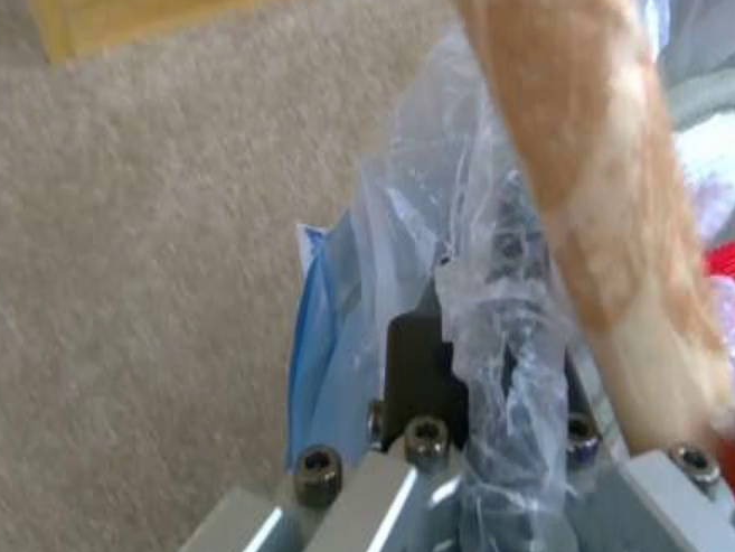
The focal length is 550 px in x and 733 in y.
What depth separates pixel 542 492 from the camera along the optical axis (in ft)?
0.316

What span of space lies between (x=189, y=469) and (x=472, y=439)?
0.318m

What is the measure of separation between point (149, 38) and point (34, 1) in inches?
3.18

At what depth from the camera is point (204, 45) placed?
19.17 inches

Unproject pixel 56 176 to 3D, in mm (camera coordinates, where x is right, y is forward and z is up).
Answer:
(-224, 416, 54)

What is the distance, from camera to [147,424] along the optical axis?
1.245 ft

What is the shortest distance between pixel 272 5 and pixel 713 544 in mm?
519

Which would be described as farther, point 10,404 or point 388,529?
point 10,404

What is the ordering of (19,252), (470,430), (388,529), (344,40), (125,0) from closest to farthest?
(388,529) < (470,430) < (19,252) < (125,0) < (344,40)

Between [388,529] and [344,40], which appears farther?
[344,40]

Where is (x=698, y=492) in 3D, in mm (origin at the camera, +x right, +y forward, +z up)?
(50, 77, -25)

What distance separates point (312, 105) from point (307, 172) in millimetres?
54

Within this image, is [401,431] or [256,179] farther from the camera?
[256,179]

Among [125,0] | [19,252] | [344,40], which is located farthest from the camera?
[344,40]

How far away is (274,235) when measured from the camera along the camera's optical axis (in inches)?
17.66

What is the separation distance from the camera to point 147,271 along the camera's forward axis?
0.412 meters

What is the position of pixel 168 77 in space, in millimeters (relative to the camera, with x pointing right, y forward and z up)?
(-162, 467, 121)

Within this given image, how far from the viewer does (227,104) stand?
1.558 ft

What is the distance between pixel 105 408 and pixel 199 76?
219 millimetres

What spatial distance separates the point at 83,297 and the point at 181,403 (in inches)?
3.44

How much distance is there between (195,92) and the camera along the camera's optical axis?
46.9cm

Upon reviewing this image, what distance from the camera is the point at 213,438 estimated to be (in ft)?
1.273

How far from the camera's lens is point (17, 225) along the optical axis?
1.302ft
